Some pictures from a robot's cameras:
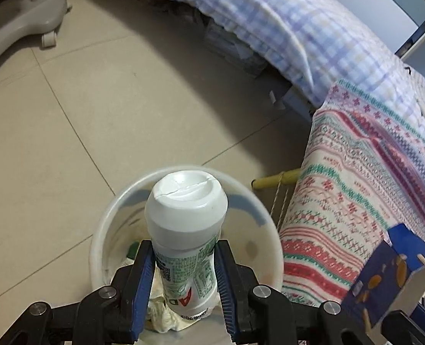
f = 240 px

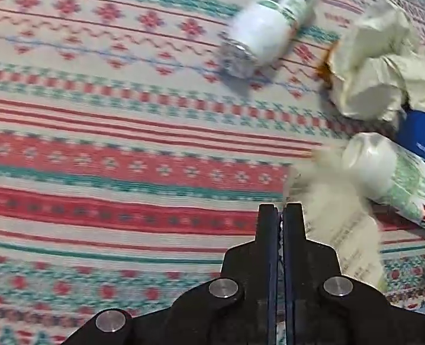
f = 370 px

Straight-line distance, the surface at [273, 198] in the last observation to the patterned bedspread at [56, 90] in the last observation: 14 centimeters.
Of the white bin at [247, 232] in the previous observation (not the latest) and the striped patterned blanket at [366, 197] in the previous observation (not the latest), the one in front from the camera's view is the white bin.
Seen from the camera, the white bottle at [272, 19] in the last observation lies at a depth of 21 centimeters.
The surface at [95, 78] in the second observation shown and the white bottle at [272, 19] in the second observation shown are 11 centimeters apart.
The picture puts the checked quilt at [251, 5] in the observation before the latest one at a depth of 49 centimeters.
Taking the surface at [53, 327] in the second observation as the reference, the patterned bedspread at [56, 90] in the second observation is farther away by 4 centimeters.
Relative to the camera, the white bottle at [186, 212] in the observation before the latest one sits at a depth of 9 centimeters.
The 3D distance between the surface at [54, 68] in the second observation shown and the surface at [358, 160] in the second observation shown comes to 19 centimeters.
